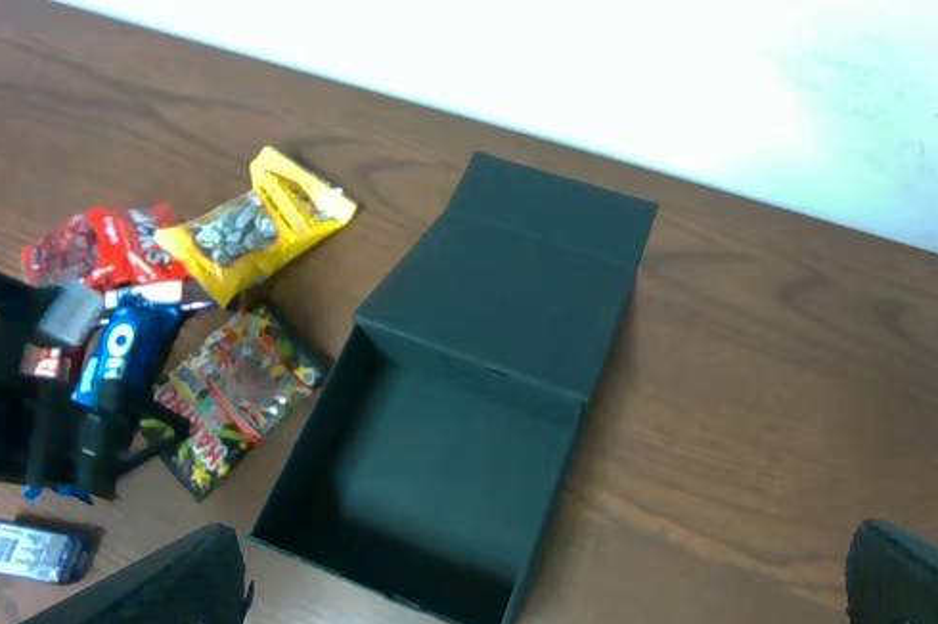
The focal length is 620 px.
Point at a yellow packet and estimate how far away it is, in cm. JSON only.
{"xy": [232, 245], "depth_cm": 57.5}
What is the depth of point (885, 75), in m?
0.486
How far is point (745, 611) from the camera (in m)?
0.491
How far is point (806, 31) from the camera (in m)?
0.479
